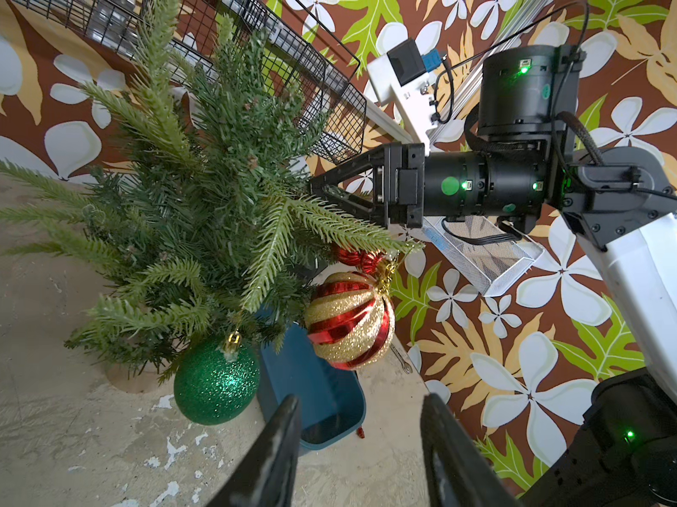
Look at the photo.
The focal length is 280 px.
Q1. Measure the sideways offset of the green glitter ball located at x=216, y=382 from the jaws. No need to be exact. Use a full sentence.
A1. The horizontal offset in the image from the tool tip to the green glitter ball located at x=216, y=382 is 0.10 m left.

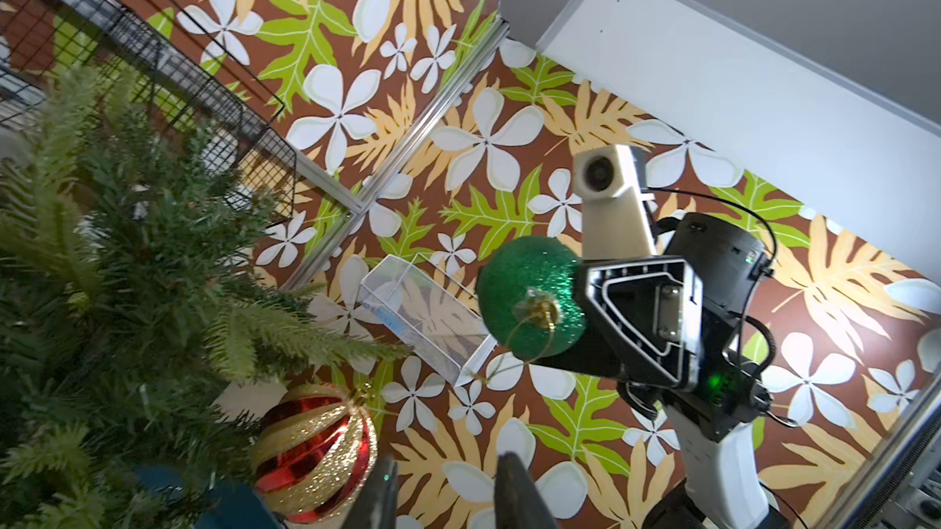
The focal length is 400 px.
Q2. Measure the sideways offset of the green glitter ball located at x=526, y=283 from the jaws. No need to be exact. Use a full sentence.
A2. The horizontal offset in the image from the tool tip to the green glitter ball located at x=526, y=283 is 0.04 m right.

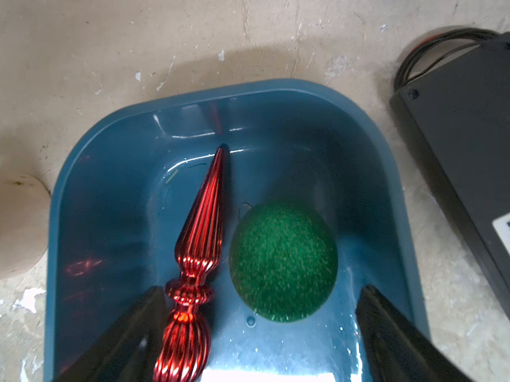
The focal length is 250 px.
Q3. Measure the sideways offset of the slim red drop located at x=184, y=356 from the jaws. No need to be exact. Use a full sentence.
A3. The horizontal offset in the image from the tool tip to the slim red drop located at x=184, y=356 is 0.04 m left.

